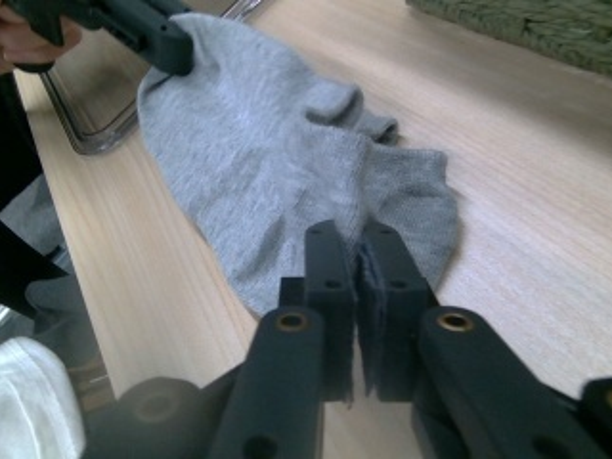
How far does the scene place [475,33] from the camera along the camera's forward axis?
161 mm

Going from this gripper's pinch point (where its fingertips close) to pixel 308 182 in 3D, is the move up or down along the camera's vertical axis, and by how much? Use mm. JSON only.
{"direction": "up", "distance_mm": 21}

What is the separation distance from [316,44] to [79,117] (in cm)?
17.2

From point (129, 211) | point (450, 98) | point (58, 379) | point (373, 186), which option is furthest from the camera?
point (58, 379)

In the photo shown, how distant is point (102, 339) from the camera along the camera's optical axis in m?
0.179

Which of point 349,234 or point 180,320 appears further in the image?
point 180,320

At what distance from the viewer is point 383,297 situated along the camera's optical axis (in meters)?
0.075

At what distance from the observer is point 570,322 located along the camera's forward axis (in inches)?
4.16

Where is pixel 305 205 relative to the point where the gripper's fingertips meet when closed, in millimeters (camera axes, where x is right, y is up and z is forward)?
(-10, 13, 16)

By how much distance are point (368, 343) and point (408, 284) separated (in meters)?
0.017

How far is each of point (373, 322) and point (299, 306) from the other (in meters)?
0.017

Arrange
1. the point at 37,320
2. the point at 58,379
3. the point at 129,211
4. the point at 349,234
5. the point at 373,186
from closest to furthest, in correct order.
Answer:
the point at 349,234 < the point at 373,186 < the point at 129,211 < the point at 58,379 < the point at 37,320

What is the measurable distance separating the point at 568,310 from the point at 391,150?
0.220 ft

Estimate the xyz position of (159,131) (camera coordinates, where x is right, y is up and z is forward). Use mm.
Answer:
(-67, 45, 190)

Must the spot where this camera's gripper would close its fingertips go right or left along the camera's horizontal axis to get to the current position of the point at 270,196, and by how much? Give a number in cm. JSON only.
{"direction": "left", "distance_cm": 2.3}

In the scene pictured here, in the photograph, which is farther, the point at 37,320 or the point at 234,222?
the point at 37,320

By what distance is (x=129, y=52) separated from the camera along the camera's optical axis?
0.288 meters

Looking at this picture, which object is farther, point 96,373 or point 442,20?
point 96,373

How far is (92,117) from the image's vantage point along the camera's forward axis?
26.7 centimetres

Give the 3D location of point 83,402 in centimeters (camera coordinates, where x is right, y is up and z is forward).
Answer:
(-12.5, -9.7, 23.3)

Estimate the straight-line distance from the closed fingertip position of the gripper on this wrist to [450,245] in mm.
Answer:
33

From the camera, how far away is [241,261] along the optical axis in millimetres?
144

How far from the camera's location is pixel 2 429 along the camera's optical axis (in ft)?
0.674

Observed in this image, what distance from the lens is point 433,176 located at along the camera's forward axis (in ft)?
0.415

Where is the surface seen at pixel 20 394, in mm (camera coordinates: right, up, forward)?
(-154, -89, 225)

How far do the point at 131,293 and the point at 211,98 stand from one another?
93 millimetres

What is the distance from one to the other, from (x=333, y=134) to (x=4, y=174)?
58.88 inches
